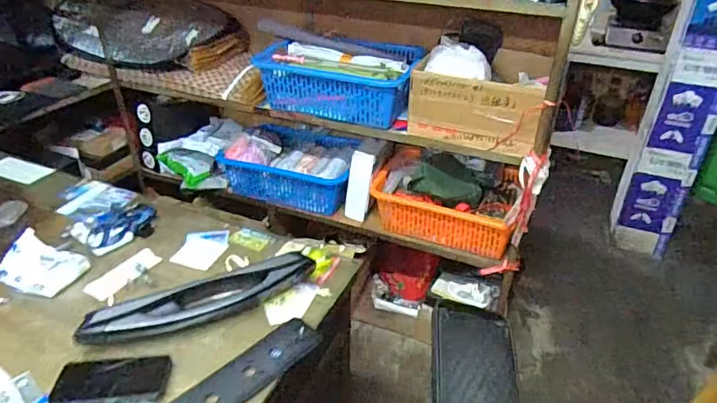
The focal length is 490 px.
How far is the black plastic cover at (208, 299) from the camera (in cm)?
87.8
